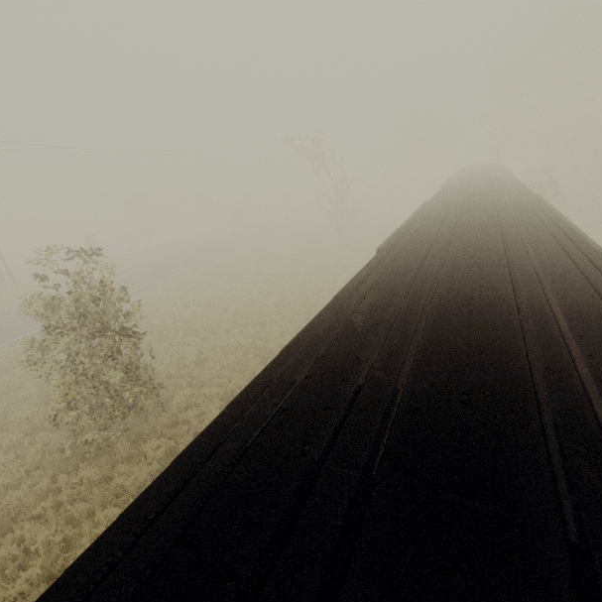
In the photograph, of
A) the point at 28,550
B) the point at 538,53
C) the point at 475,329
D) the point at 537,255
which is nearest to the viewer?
the point at 475,329

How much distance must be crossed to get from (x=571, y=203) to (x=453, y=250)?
29.9m

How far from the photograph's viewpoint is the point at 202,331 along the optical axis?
52.0 ft

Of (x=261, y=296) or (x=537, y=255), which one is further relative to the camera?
(x=261, y=296)

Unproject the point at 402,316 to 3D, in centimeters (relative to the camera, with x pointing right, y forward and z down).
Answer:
(106, 334, 17)

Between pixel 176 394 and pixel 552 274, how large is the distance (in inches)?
423

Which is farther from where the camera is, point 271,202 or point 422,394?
point 271,202

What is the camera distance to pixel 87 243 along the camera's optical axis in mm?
30477

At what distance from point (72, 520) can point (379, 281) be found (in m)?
9.27

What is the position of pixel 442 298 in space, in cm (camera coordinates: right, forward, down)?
(159, 358, -3)

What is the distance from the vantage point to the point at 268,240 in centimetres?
3440

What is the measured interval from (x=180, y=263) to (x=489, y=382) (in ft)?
98.2

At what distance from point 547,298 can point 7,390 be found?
17871mm

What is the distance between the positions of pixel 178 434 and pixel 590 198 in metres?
33.1

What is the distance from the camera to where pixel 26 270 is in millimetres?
34039

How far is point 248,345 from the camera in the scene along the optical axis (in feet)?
47.0

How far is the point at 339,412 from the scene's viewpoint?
2.12 meters

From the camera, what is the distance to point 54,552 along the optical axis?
6596mm

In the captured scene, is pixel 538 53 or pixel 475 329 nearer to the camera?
pixel 475 329

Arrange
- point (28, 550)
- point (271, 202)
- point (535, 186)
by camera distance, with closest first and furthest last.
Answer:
point (28, 550) < point (535, 186) < point (271, 202)
